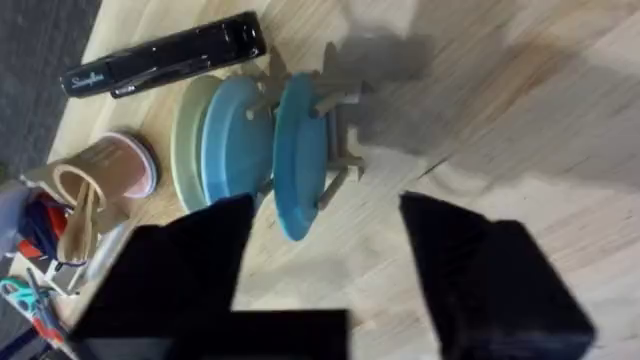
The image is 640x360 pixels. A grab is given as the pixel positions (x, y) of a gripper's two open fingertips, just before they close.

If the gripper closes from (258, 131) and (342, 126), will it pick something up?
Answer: Yes

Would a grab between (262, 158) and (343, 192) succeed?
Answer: Yes

